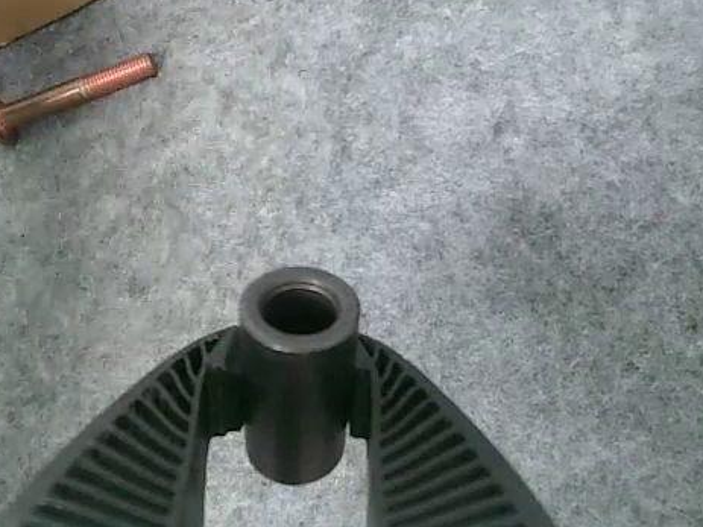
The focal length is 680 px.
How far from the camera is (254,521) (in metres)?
0.21

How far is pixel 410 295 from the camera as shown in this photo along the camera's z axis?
0.717 feet

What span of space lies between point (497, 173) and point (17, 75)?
0.675 feet

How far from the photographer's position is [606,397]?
0.646 ft

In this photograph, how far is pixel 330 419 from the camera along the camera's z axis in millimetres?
121

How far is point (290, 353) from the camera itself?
0.352ft

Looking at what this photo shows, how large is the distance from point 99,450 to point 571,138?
0.17 meters

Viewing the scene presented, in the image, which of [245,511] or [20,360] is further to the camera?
[20,360]

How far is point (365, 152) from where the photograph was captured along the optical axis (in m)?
0.23

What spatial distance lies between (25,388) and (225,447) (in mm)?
81

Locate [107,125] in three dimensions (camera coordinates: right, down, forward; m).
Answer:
(-0.096, -0.054, 0.266)

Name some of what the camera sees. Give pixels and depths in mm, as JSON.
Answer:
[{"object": "dark sleeve", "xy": [299, 406], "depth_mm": 116}]

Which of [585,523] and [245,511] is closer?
[585,523]

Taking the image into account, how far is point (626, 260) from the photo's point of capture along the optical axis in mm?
205

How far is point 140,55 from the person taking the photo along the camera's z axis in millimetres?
262

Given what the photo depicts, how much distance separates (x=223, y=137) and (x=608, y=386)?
0.15 metres

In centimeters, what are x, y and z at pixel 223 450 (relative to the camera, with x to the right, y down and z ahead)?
(-4.1, 6.0, 22.1)
